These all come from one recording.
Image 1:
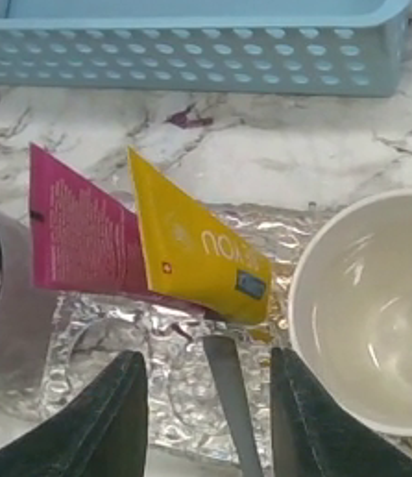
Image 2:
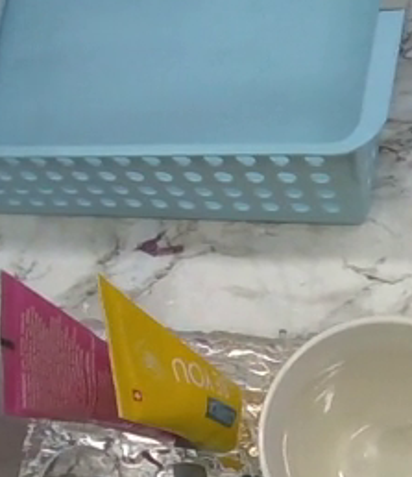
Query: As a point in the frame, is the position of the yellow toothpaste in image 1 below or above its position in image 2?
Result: Above
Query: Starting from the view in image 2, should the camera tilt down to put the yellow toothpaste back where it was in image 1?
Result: Yes
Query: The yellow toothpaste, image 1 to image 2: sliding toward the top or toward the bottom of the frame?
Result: Toward the bottom
